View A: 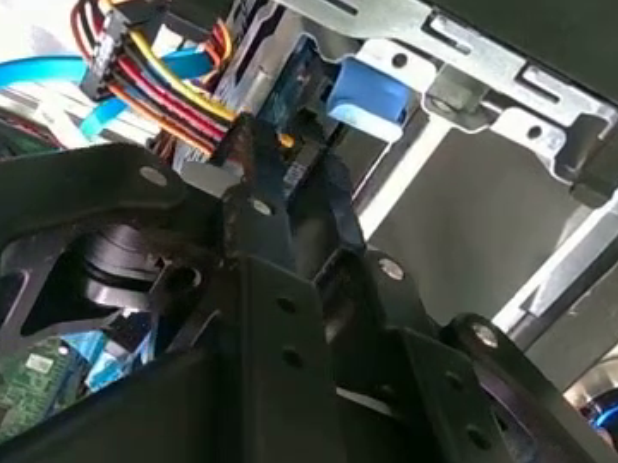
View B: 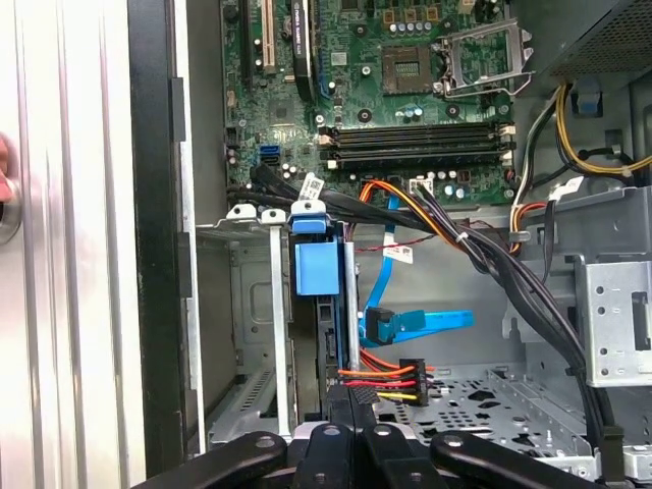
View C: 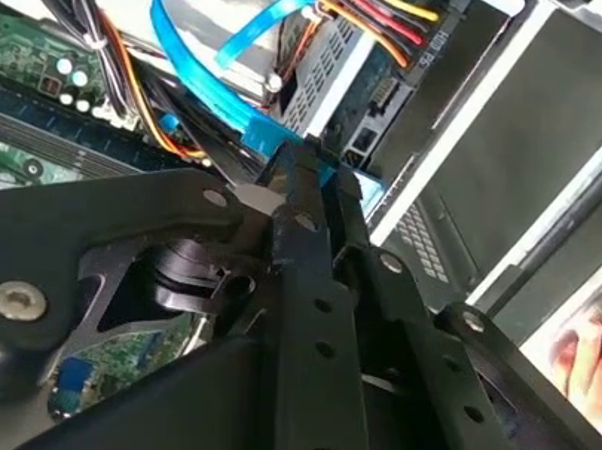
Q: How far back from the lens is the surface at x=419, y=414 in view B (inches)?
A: Around 11.1 inches.
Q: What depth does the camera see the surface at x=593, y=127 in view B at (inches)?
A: About 13.9 inches.
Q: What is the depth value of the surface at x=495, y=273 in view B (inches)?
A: I'd estimate 10.9 inches.
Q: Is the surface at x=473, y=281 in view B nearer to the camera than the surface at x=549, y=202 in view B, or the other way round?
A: The surface at x=549, y=202 in view B is closest.
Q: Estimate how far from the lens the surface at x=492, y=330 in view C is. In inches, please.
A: Roughly 4.8 inches.
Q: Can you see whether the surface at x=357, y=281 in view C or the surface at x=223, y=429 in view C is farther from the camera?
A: The surface at x=357, y=281 in view C is farther.
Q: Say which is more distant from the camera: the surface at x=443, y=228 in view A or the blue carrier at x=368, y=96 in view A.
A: The surface at x=443, y=228 in view A sits farther back.
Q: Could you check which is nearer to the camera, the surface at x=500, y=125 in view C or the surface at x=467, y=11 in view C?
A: the surface at x=467, y=11 in view C
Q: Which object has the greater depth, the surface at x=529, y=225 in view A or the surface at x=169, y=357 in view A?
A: Probably the surface at x=529, y=225 in view A.
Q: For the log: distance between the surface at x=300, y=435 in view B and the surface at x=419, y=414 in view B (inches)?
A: It comes to 7.7 inches.
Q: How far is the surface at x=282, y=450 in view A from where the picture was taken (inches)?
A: Around 2.7 inches.
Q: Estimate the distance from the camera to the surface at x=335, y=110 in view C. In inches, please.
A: The camera is 8.1 inches from the surface at x=335, y=110 in view C.
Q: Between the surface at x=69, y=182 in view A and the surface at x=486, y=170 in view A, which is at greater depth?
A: Looks like the surface at x=486, y=170 in view A.
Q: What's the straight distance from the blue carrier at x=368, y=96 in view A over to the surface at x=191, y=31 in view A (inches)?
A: It's about 1.7 inches.
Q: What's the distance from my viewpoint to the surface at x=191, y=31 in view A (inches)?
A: Around 4.9 inches.
